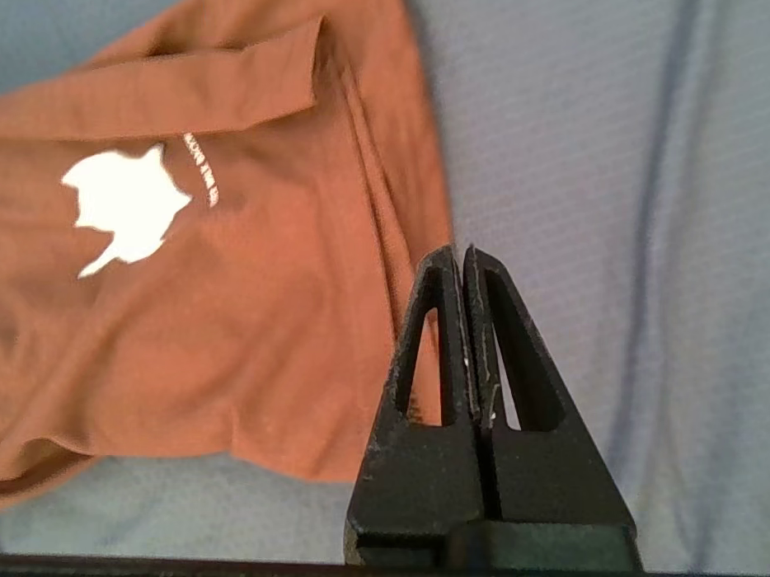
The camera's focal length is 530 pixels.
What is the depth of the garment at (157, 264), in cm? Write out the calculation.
Actual size ≈ 23.3 cm
Edges: (139, 28), (173, 455)
Size in the image = √((173 − 139)² + (455 − 28)²) = 428 px
Distance = focal length × actual size / size in the image = 530 × 23.3 / 428 = 28.9 cm
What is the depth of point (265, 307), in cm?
28.3
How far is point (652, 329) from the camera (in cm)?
26.2
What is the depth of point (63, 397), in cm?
27.9
